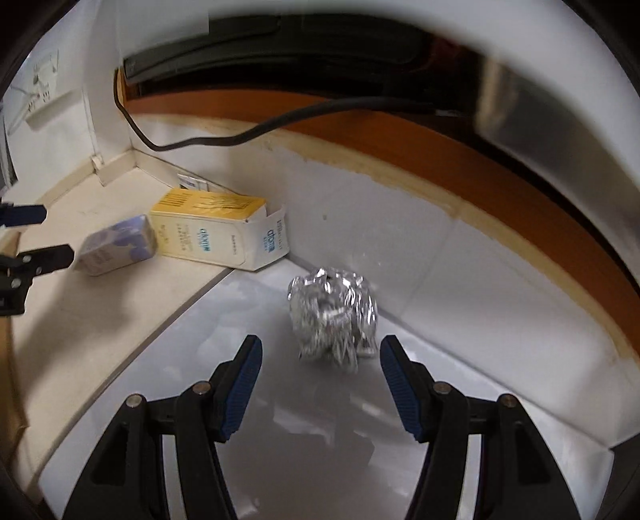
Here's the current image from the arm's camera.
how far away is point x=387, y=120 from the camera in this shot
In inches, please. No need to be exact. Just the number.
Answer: 4
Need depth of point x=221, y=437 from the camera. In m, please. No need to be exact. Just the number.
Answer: 0.06
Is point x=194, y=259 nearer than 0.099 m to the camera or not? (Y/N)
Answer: N
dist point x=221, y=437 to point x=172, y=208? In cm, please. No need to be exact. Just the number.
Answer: 20
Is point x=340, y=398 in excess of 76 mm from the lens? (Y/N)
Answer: Y
